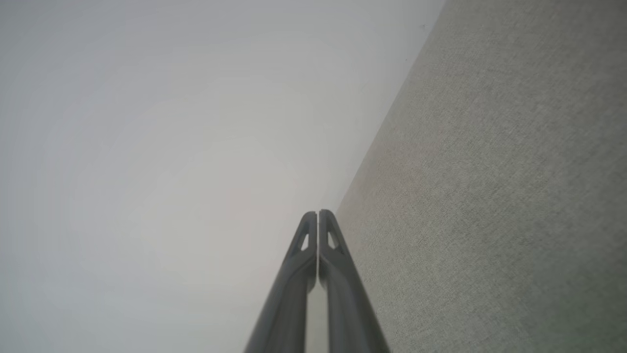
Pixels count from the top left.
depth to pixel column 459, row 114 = 21.8 cm
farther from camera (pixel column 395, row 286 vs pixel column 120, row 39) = pixel column 120, row 39
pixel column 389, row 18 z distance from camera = 48.4 cm
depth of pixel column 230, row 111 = 53.8 cm
